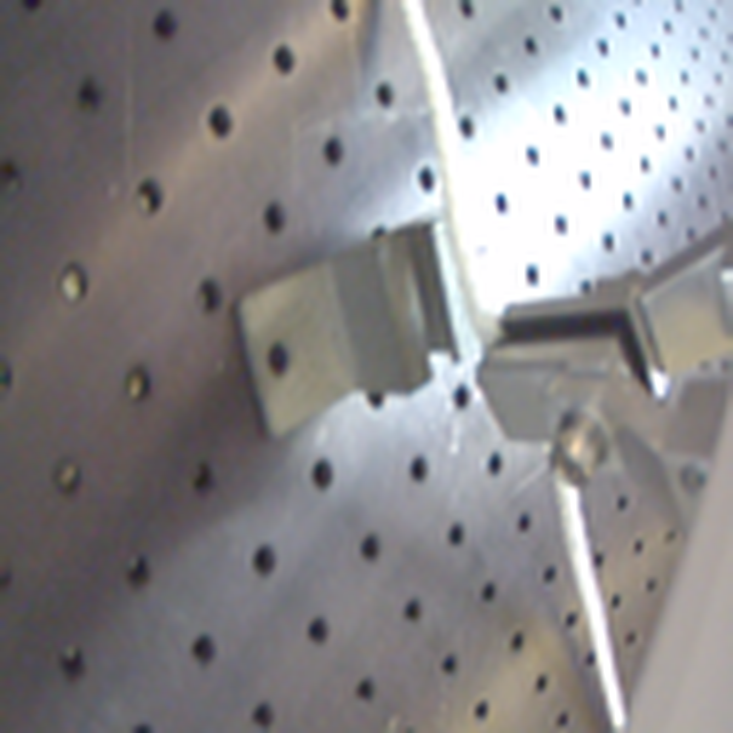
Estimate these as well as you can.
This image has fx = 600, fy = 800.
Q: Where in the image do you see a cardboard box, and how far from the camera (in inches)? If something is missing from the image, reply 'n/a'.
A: n/a
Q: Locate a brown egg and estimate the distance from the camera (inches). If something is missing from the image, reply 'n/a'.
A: n/a
